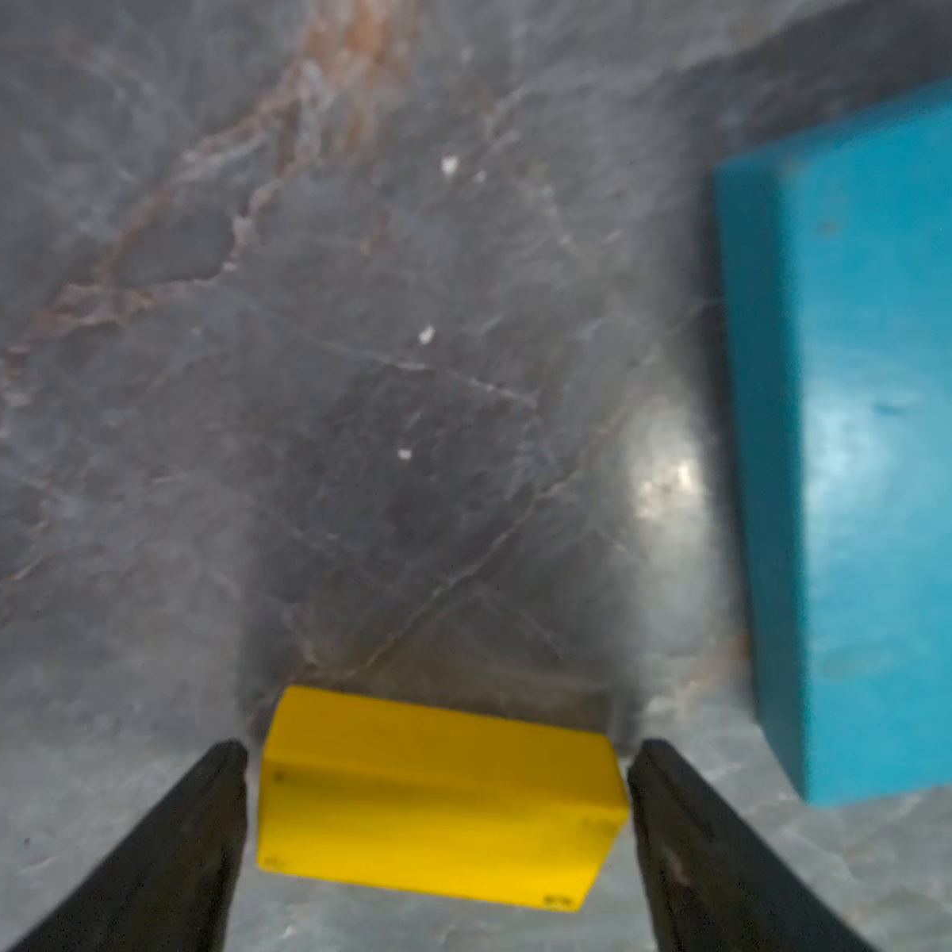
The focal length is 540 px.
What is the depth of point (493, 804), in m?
0.09
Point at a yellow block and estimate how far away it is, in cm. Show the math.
Location: (416, 798)
Opposite edges: (261, 775), (619, 828)
Size in the image = √((619 - 261)² + (828 - 775)²) = 362 px
Real size ≈ 5.8 cm
Distance = focal length × real size / size in the image = 540 × 5.8 / 362 = 8.7 cm
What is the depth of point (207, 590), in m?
0.09
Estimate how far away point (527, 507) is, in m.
0.08
